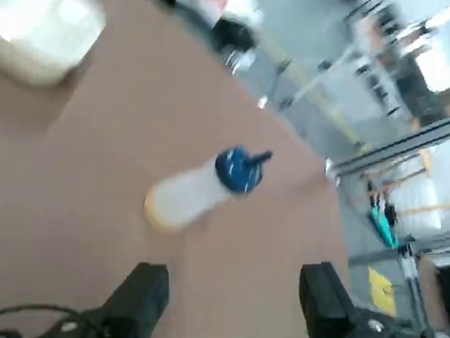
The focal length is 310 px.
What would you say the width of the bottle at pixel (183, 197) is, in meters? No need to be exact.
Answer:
roughly 0.05 meters
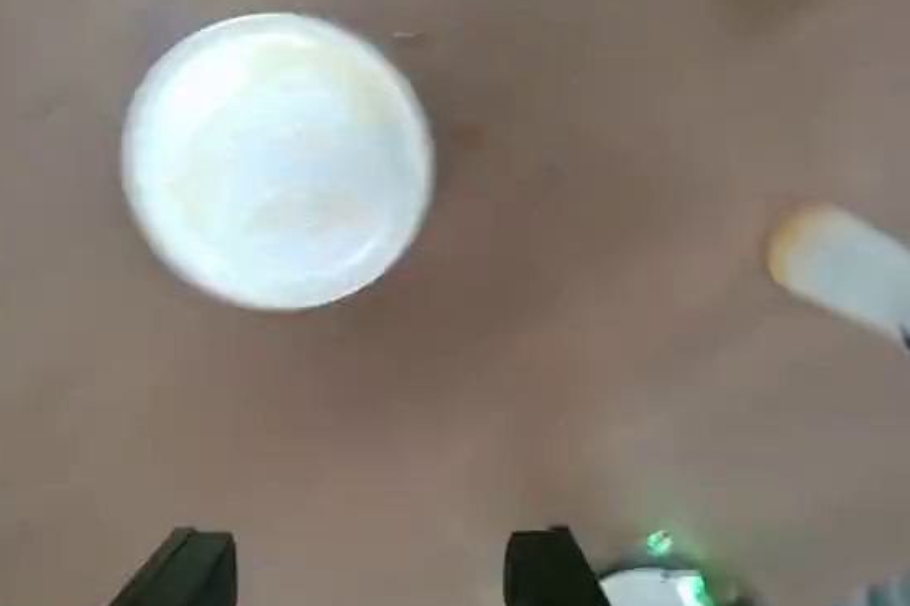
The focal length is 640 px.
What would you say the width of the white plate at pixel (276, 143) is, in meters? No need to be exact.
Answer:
roughly 0.19 meters
